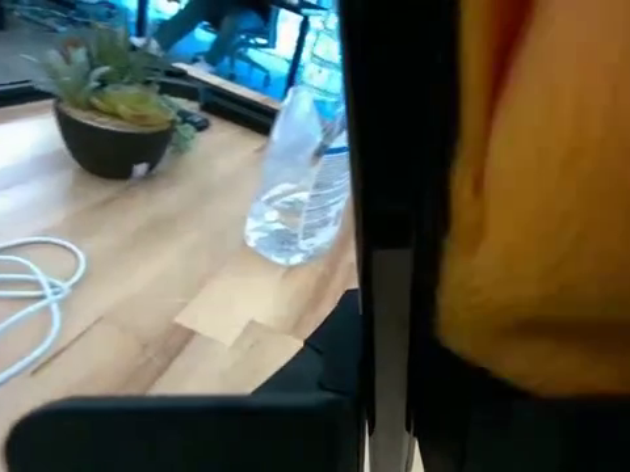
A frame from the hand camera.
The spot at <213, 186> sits 480 millimeters from the camera.
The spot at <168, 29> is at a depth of 3382 millimeters.
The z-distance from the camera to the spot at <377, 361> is 73 millimeters.
